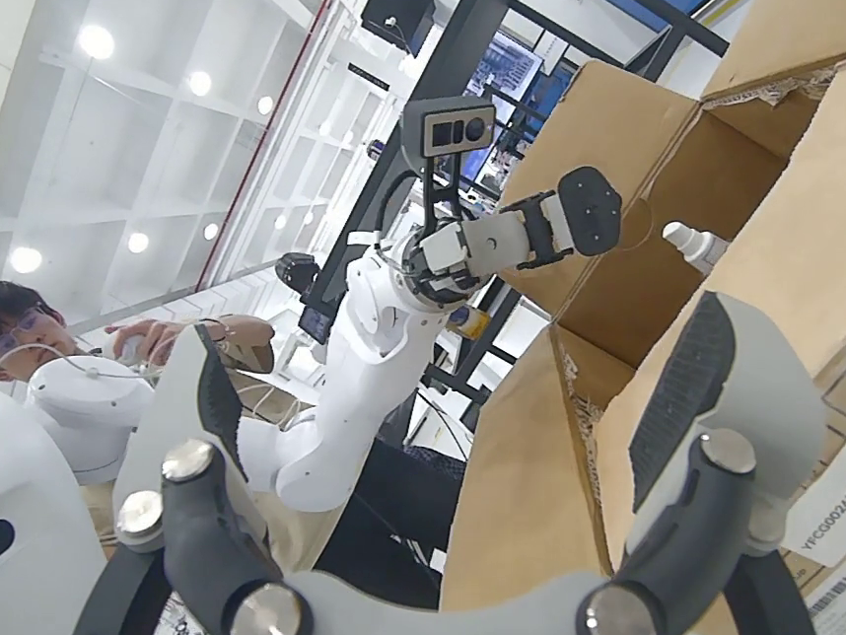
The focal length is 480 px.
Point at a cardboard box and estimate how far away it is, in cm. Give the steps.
Location: (680, 163)
Edges: (547, 122), (707, 229)
Apparent size = √((707 - 547)² + (229 - 122)²) = 192 px
Real size ≈ 17.7 cm
Depth = focal length · real size / apparent size = 480 · 17.7 / 192 = 44.2 cm
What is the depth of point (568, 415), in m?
0.292
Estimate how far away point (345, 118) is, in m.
5.792
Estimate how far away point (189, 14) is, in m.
4.418
